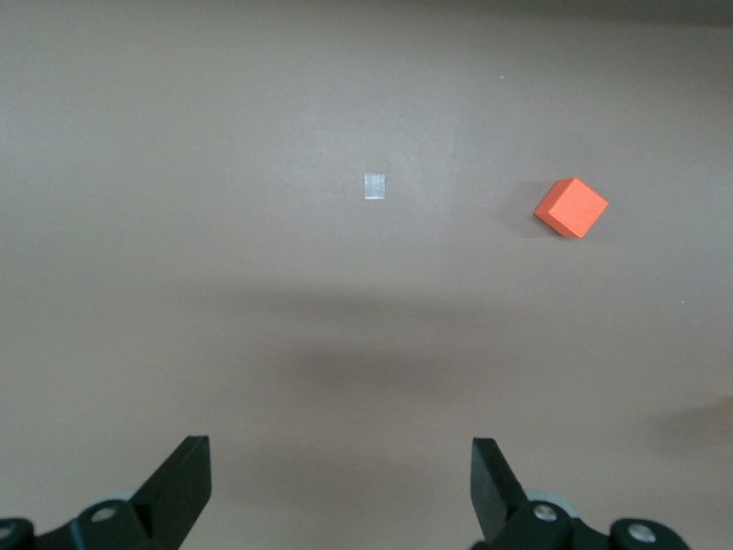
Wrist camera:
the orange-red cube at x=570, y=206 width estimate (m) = 0.060
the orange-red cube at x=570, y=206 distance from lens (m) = 0.492
